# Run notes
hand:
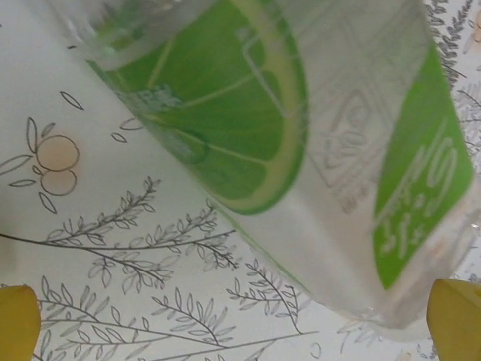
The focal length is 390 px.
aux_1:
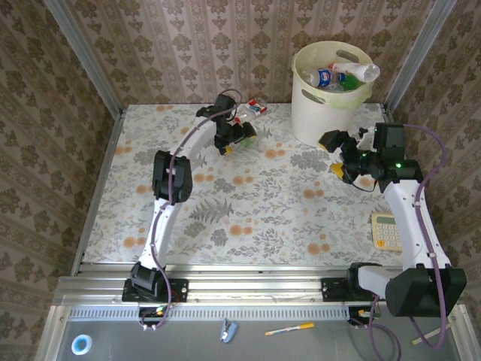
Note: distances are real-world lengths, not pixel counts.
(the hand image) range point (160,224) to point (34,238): 36 mm
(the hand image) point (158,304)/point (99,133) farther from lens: point (158,304)
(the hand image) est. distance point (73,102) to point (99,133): 11 mm
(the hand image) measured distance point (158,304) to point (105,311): 17 mm
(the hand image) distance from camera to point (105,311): 120 mm
